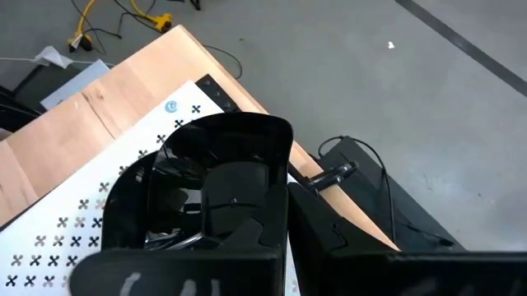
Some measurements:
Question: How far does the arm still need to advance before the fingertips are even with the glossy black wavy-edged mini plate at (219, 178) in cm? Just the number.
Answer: 3.1

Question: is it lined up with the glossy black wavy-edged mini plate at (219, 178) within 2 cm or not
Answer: No

